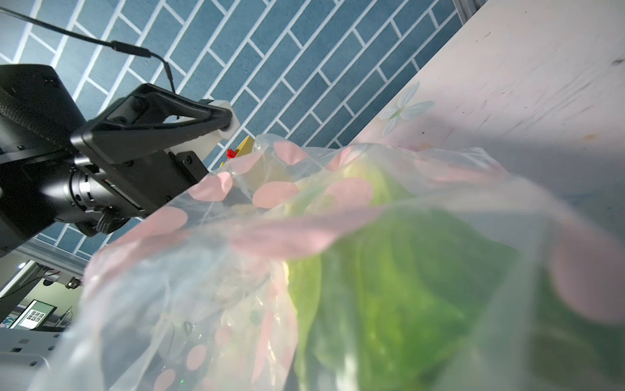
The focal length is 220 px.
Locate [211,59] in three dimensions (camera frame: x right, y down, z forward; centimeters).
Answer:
(-20.0, -25.6, 42.2)

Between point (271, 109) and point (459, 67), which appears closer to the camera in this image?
point (459, 67)

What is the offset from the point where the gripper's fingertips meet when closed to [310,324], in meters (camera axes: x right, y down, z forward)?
(-0.003, 0.008, 0.018)

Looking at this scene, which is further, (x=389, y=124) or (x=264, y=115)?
(x=264, y=115)

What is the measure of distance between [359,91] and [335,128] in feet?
0.29

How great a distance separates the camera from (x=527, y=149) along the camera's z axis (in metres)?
0.18

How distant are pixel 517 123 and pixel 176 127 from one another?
29.0cm

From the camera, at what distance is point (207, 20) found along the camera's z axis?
0.39m

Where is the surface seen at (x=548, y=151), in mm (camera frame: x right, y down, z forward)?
(182, -38, 172)

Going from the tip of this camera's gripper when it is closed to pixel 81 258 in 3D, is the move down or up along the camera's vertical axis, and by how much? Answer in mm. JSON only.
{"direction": "down", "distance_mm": 87}

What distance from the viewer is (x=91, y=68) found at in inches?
15.79

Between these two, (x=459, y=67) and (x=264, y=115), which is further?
(x=264, y=115)

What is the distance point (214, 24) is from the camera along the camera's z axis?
39.6cm

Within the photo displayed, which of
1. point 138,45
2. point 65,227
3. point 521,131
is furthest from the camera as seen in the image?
point 65,227

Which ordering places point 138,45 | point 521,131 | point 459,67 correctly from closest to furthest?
point 521,131 → point 459,67 → point 138,45

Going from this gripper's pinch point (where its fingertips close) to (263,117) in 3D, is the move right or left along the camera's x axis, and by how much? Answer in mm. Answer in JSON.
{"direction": "left", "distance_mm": 116}

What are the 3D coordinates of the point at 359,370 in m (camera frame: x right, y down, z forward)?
(0.020, 0.073, 0.102)

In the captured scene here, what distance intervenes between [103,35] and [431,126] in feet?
1.83

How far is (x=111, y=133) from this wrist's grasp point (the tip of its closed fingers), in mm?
155

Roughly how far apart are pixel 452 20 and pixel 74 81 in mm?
725

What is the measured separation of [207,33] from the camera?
40.2 cm

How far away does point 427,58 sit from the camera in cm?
45.4

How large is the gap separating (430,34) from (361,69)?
0.479 feet

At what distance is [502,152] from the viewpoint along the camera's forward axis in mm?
199

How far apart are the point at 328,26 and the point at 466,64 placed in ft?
0.82

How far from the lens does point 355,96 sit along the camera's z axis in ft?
1.57

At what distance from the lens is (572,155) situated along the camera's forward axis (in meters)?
0.16
